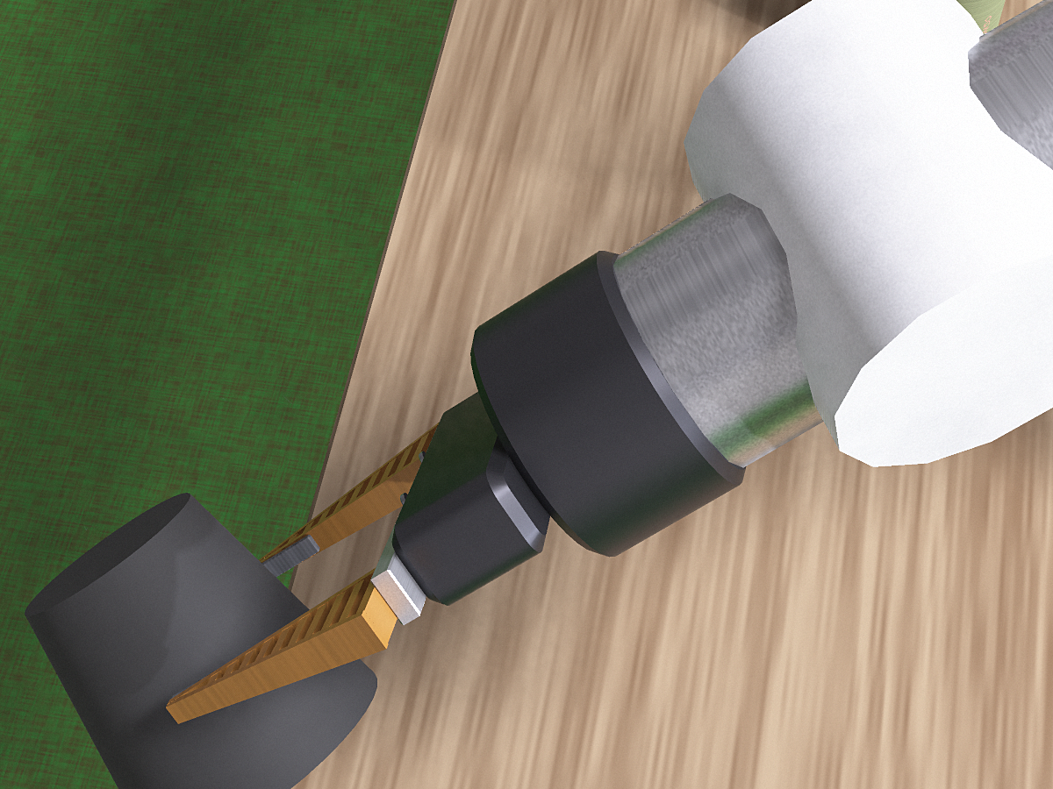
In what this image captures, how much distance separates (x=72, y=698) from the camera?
1.754 feet

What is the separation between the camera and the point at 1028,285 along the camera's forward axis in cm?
44.2

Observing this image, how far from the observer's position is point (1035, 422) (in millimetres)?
759

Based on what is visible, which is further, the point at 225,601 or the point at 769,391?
the point at 225,601

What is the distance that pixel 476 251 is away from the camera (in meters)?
0.809

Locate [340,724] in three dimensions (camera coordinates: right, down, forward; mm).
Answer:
(-53, 94, 531)

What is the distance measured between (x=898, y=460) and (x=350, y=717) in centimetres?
17.1

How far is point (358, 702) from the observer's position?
1.771 ft

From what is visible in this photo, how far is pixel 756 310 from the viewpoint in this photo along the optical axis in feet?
1.544

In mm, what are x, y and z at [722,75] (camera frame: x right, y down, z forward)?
(51, -83, 488)

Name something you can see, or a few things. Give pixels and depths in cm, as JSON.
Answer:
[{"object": "cup", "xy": [174, 636], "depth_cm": 51.7}]

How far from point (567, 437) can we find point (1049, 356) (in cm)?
12.4

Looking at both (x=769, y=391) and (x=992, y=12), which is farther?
(x=992, y=12)

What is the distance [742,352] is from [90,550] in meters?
0.216

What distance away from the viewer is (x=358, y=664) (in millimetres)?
555

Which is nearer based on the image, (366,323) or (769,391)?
(769,391)

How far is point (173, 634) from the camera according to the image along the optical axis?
51.7cm

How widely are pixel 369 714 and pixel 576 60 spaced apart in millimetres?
334
